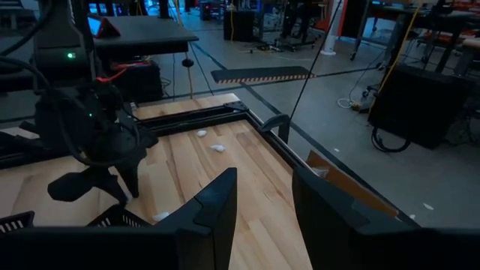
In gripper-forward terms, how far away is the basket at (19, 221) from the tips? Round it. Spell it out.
Nineteen centimetres
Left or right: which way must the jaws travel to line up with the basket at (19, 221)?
Left
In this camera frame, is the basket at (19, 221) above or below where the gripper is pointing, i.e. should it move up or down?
Down
